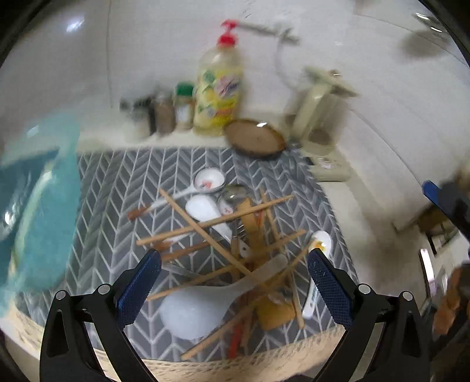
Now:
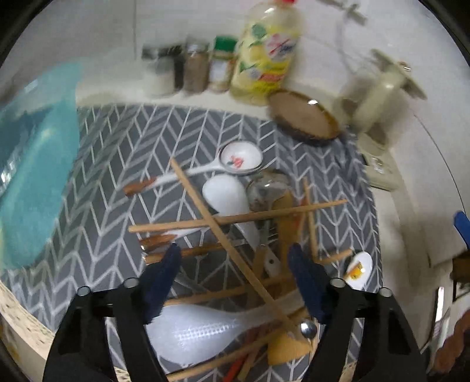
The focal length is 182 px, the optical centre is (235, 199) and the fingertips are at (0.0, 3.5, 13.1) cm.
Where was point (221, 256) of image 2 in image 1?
[208, 250]
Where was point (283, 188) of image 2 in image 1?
[243, 197]
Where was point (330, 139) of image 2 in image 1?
[279, 152]
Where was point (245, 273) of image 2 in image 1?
[228, 258]
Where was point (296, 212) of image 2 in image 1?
[256, 211]
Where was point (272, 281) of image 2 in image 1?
[247, 260]
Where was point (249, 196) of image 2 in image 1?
[219, 206]
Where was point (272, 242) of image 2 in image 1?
[242, 236]
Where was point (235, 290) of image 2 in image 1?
[221, 270]
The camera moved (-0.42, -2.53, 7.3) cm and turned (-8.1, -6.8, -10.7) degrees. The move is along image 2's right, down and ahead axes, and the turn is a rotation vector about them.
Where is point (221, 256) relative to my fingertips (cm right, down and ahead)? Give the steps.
In image 1: (208, 250)
Lens distortion: small
Corrected for the turn = (208, 250) rotated by (8.1, 6.8, 10.7) degrees = (224, 219)
Parallax in y = 219 - 256 = -37 px
Pixels from centre = 219 - 199 = 20 px
Depth = (focal length * move down - pixels from centre * move ahead) / parallax = (182 * (-2.53) - 20 * 7.3) / (-37) = (-460.46 - 146) / (-37) = -606.46 / (-37) = 16.4 cm
Right of the camera: about -1.2 cm
Down from the camera: about 5.3 cm
Offset = (right, down, depth) - fingertips = (-1.2, 5.3, 16.4) - (0.0, 3.5, 13.1) = (-1.2, 1.8, 3.3) cm
Between the fingers? no
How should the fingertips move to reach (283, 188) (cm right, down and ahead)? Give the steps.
In image 1: (243, 197)
Lens distortion: too large to triangulate
Depth: about 19.5 cm
Right of the camera: about 5.3 cm
Down from the camera: about -1.2 cm
Offset = (right, down, depth) - fingertips = (5.3, -1.2, 19.5) - (0.0, 3.5, 13.1) = (5.3, -4.7, 6.4) cm
Between the fingers? no
